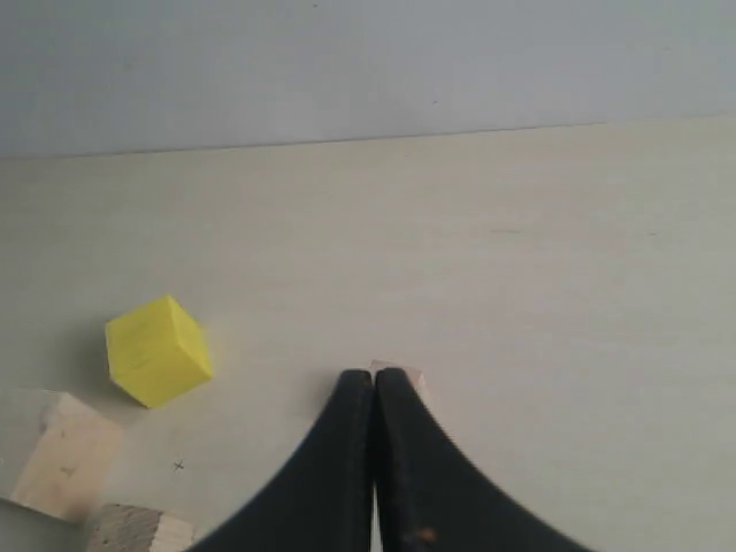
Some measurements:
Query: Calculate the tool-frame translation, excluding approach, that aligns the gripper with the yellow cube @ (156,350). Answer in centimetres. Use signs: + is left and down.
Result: (+16.4, +15.6)
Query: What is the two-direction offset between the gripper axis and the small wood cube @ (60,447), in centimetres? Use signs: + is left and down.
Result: (+22.4, +20.7)
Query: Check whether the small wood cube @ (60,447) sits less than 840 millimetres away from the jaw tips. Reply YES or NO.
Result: YES
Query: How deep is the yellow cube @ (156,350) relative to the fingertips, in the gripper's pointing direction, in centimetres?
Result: 29.8
